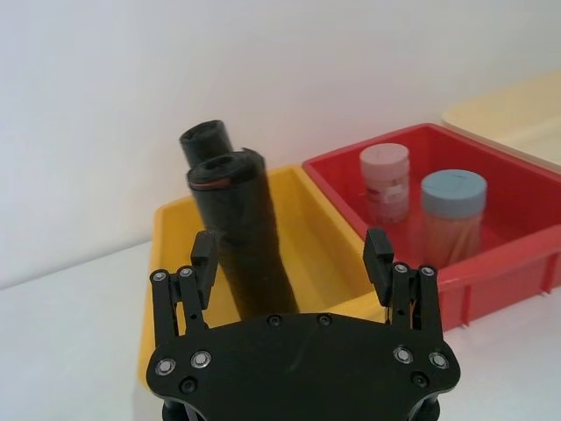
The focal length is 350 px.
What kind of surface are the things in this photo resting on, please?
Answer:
A plain white surface.
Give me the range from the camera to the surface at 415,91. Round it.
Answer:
~19 inches
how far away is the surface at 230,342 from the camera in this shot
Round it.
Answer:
~4 inches
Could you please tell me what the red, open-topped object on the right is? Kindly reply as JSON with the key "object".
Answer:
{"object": "bin"}
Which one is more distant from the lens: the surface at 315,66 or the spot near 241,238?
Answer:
the surface at 315,66
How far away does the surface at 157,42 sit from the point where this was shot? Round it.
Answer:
~15 inches
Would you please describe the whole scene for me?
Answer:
A black gripper is in front of a yellow bin that holds tall, dark cylindrical objects. To the right, a red bin holds two clear jars, one with a pink lid and one with a grey-blue lid, and part of a cream-coloured object shows beyond it. Everything is in front of a plain white wall.
